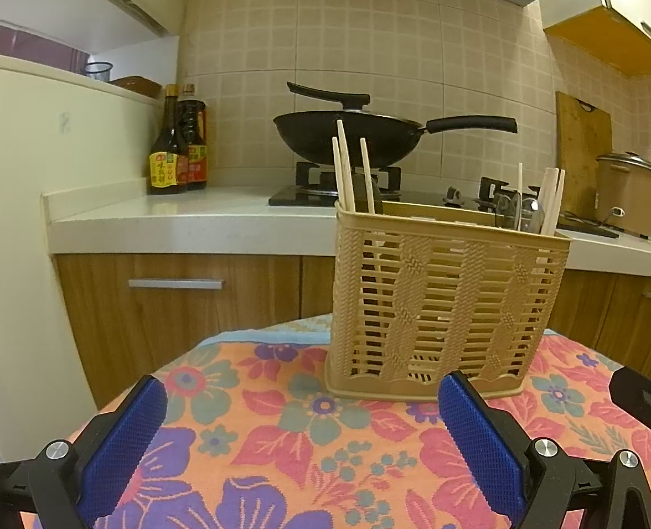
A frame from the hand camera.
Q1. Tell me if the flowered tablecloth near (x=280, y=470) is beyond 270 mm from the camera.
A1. Nope

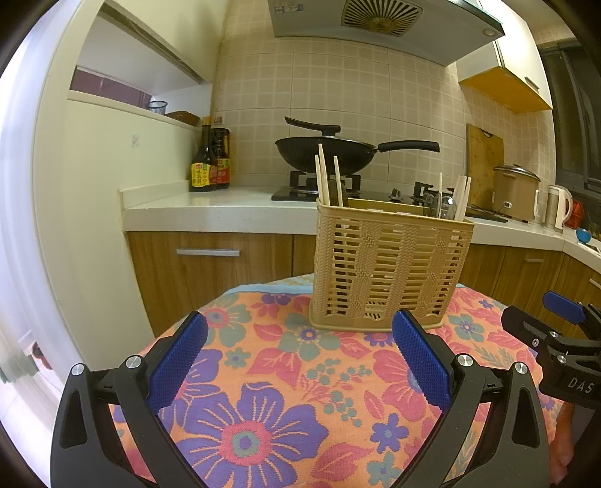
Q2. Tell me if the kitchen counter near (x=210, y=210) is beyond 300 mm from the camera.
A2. Yep

